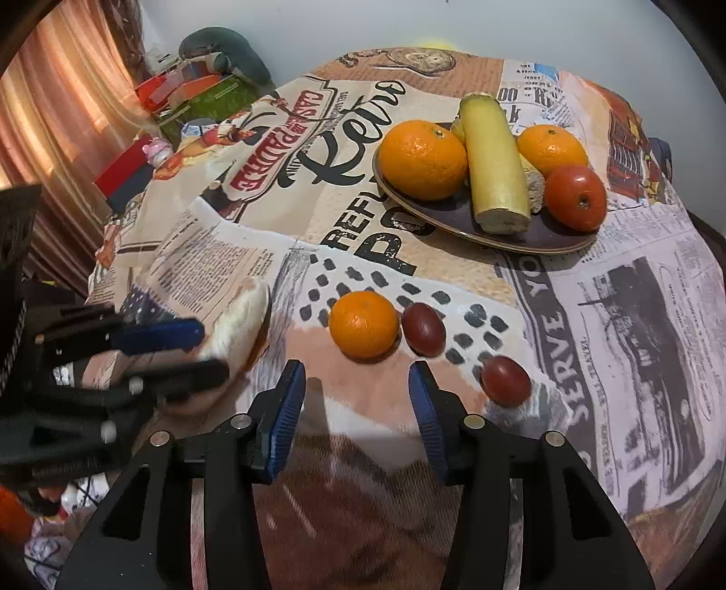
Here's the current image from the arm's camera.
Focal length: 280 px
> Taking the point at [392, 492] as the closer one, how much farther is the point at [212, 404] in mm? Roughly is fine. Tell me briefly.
Around 30 mm, I think.
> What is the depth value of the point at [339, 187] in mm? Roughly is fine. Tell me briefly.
About 223 mm.
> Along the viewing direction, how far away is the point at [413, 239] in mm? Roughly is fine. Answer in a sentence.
The depth is 179 mm.
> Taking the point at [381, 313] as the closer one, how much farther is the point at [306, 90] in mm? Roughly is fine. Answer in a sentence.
The point at [306, 90] is 224 mm farther back.
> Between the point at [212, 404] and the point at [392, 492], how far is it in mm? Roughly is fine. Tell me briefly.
About 101 mm.
